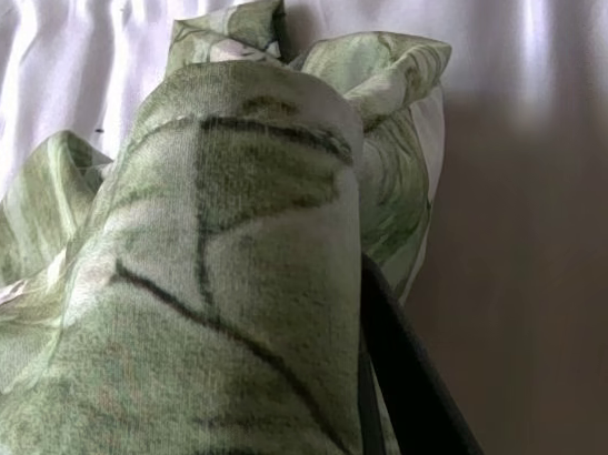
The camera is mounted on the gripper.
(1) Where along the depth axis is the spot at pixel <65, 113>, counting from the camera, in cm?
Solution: 32.6 centimeters
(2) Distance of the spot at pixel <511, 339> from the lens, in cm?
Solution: 24.2 centimeters
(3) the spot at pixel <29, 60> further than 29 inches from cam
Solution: Nope
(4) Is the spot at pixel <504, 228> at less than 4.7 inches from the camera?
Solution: Nope
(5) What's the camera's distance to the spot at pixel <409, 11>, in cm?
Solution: 25.2 centimeters
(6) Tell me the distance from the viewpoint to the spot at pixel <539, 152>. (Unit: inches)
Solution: 9.3 inches
